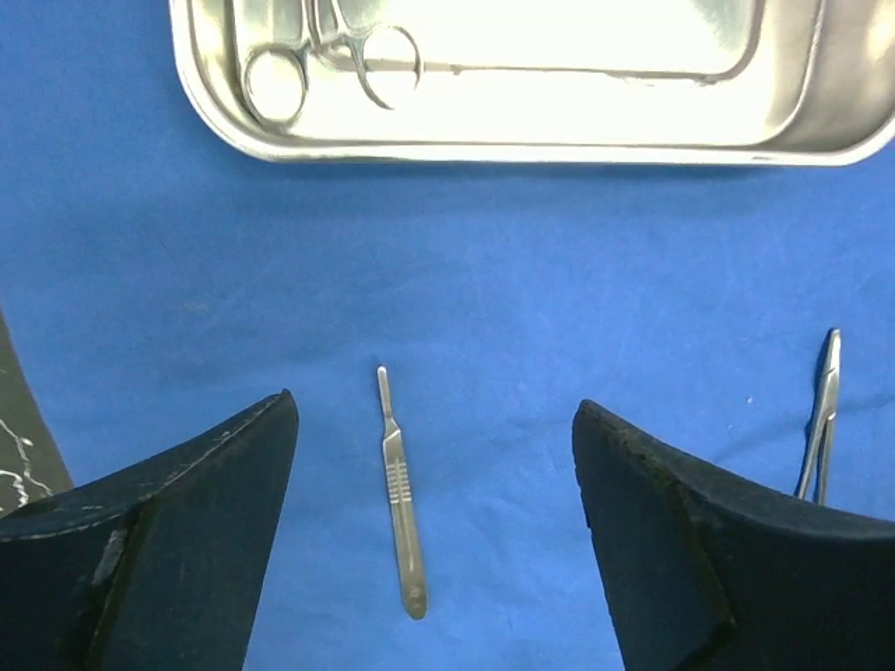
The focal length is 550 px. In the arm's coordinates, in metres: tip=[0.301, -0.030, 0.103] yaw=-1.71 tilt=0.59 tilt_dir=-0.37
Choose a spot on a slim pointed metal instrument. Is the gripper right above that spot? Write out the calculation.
Slim pointed metal instrument: pixel (414, 594)
Going straight down, the gripper lands at: (405, 328)
Gap right in the image ≈ 0.002 m
Gap up in the image ≈ -0.135 m
Image right, in the arm's axes = (cos(yaw), sin(yaw)) = (cos(-1.71), sin(-1.71)) = (-0.139, -0.990)
Image up, in the arm's axes = (-sin(yaw), cos(yaw)) = (0.990, -0.139)
Move = gap right × image right + gap up × image up = 0.002 × (-0.139, -0.990) + (-0.135) × (0.990, -0.139) = (-0.134, 0.017) m
Target = tip + move = (0.301, -0.030) + (-0.134, 0.017) = (0.167, -0.013) m
Distance to move = √((-0.134)² + 0.017²) = 0.135 m
Lined up (within 0.02 m)? 0.135 ≥ 0.02, so no
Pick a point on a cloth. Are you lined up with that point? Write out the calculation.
Cloth: pixel (188, 278)
Going straight down, the gripper lands at: (405, 328)
Gap right in the image ≈ -0.083 m
Gap up in the image ≈ 0.023 m
Image right, in the arm's axes = (cos(yaw), sin(yaw)) = (cos(-1.71), sin(-1.71)) = (-0.139, -0.990)
Image up, in the arm's axes = (-sin(yaw), cos(yaw)) = (0.990, -0.139)
Move = gap right × image right + gap up × image up = -0.083 × (-0.139, -0.990) + 0.023 × (0.990, -0.139) = (0.034, 0.079) m
Target = tip + move = (0.301, -0.030) + (0.034, 0.079) = (0.335, 0.049) m
Distance to move = √(0.034² + 0.079²) = 0.086 m
Lined up (within 0.02 m)? 0.086 ≥ 0.02, so no
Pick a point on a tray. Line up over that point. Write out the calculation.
Tray: pixel (785, 83)
Going straight down, the gripper lands at: (405, 328)
Gap right in the image ≈ 0.154 m
Gap up in the image ≈ 0.095 m
Image right, in the arm's axes = (cos(yaw), sin(yaw)) = (cos(-1.71), sin(-1.71)) = (-0.139, -0.990)
Image up, in the arm's axes = (-sin(yaw), cos(yaw)) = (0.990, -0.139)
Move = gap right × image right + gap up × image up = 0.154 × (-0.139, -0.990) + 0.095 × (0.990, -0.139) = (0.073, -0.166) m
Target = tip + move = (0.301, -0.030) + (0.073, -0.166) = (0.374, -0.196) m
Distance to move = √(0.073² + (-0.166)²) = 0.181 m
Lined up before moving (within 0.02 m)? 0.181 ≥ 0.02, so no
